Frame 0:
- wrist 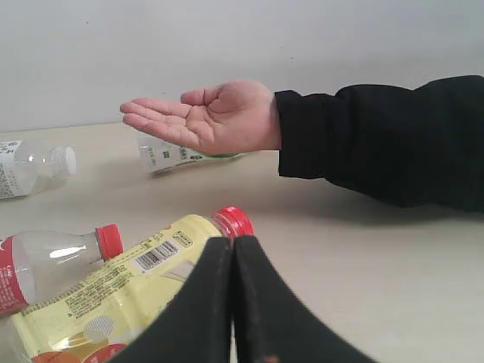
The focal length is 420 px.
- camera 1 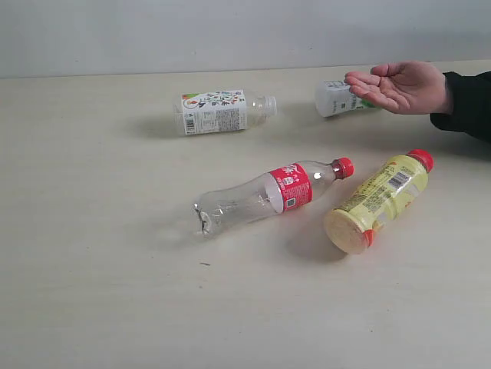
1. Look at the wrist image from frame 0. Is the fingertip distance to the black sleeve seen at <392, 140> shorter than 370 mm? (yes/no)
yes
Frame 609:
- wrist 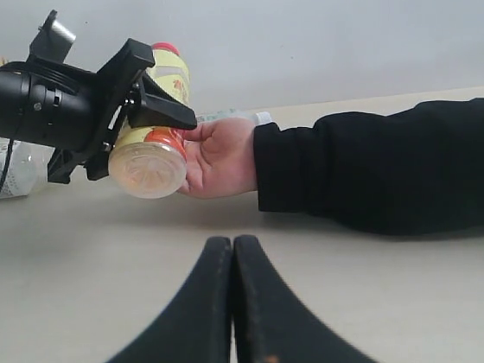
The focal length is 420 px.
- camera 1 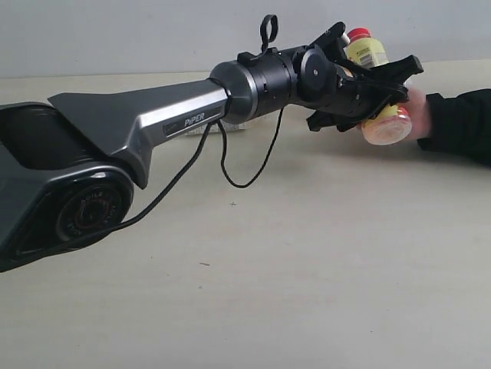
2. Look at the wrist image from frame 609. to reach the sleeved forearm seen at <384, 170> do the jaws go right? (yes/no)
yes
